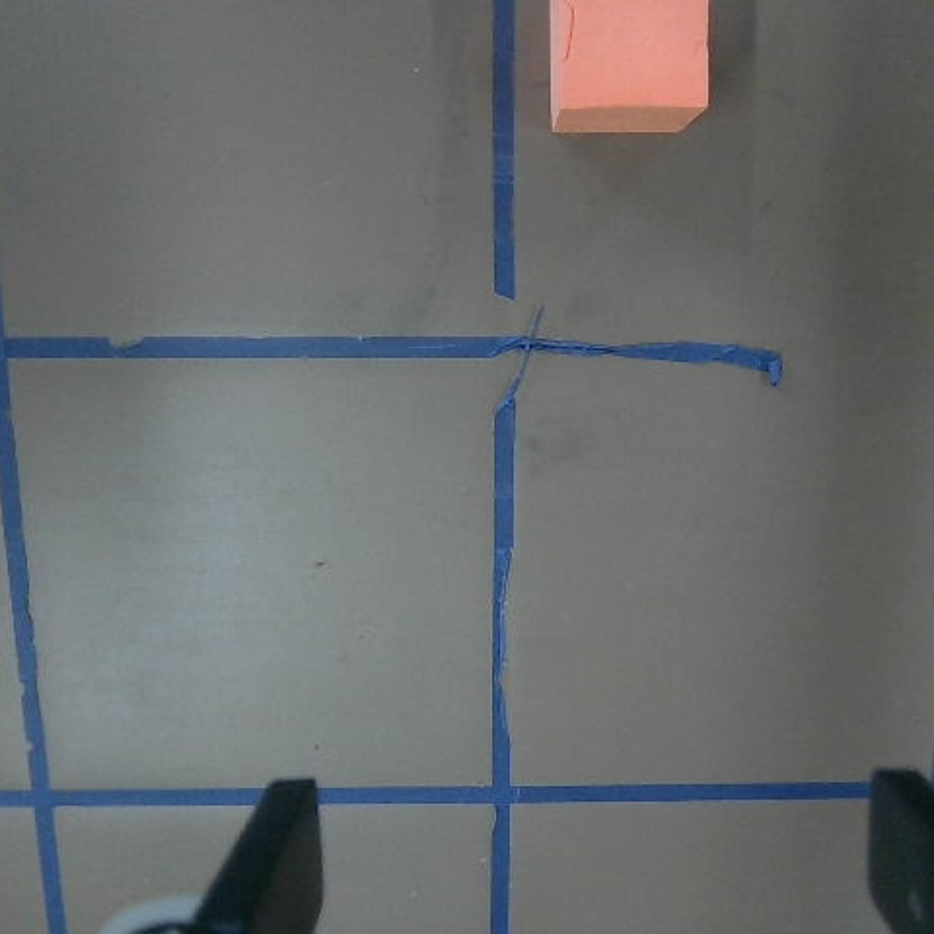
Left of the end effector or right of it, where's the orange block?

right

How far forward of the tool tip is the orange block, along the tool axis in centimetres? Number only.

21.7

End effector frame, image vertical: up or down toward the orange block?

up

